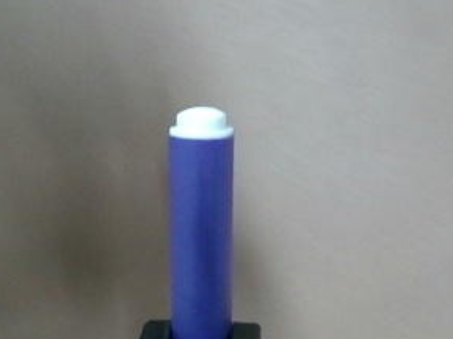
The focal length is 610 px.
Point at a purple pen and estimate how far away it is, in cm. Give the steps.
Position in the image: (199, 132)
Endpoints: (173, 303), (231, 303)
Size in the image = 231 - 173 = 58 px
Actual size ≈ 1.4 cm
Depth = focal length · actual size / size in the image = 610 · 1.4 / 58 = 14.7 cm
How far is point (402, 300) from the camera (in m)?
0.22
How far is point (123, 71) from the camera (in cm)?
21.0
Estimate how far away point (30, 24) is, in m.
0.21
